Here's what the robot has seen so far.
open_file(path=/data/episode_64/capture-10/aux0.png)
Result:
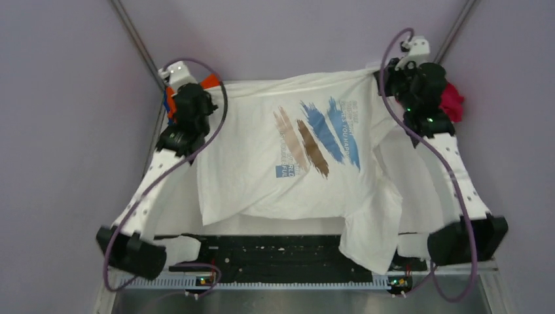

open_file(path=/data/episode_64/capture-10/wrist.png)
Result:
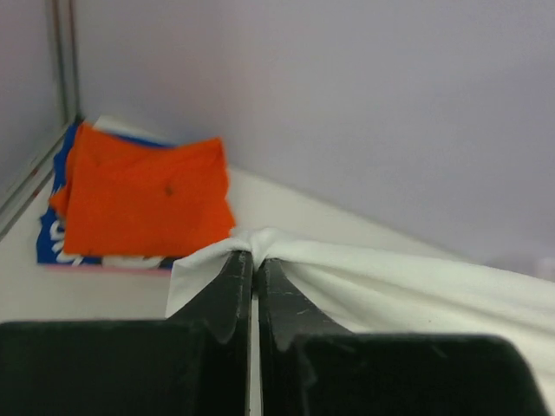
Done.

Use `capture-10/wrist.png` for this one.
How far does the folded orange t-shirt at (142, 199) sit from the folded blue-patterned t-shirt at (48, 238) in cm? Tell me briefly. Best guess: 12.9 cm.
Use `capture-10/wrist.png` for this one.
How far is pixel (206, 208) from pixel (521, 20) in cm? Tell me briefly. Close to 46.6 cm.
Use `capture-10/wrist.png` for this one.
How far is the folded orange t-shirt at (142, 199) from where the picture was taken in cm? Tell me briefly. Estimated at 52.4 cm.
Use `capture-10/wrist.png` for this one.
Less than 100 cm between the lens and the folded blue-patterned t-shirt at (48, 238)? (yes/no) yes
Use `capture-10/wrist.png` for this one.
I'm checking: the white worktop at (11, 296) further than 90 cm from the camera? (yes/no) no
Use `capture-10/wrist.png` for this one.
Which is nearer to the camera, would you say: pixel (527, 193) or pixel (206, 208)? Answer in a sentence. Pretty sure it's pixel (206, 208).
